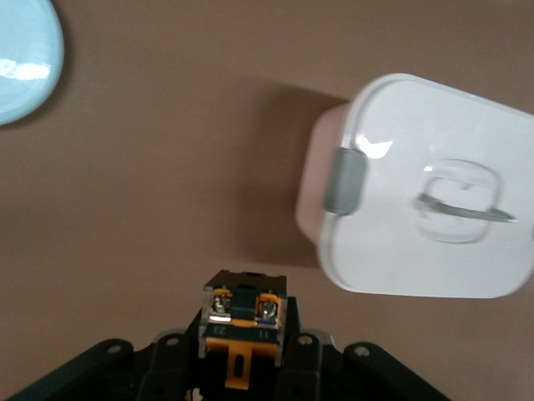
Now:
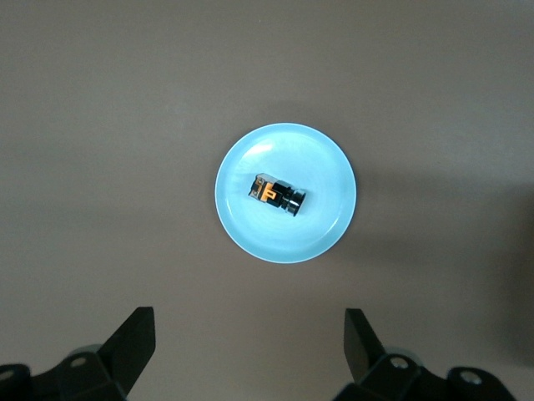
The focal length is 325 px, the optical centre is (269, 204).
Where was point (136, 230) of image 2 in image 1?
out of view
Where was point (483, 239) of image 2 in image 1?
[215, 129]
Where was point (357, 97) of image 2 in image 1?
out of view
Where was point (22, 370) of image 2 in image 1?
on the gripper
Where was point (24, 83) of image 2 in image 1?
out of view
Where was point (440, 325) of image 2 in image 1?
[172, 220]
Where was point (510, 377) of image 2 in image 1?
[239, 272]
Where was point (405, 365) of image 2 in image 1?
on the gripper
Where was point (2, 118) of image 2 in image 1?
out of view
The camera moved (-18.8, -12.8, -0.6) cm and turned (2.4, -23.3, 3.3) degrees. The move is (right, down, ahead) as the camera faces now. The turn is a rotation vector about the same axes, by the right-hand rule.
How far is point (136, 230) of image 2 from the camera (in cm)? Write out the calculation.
Match in image 1: out of view, so can't triangulate
Depth ≈ 47.4 cm
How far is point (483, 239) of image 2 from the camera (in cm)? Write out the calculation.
Match in image 1: (215, 129)
Lens distortion: small
Without the rotation = (215, 129) rotated by (-2.4, 23.3, -3.3) degrees = (345, 142)
Shift in x = 345 − 483 = -138 px
Pixels from centre = 345 − 269 = 76 px
Depth = (focal length × move right − pixels from centre × move ahead) ÷ shift = (325 × (-18.8) − 76 × (-0.6)) ÷ (-138) = (-6110 − (-45.6)) ÷ (-138) = -6064.4 ÷ (-138) = 43.9 cm
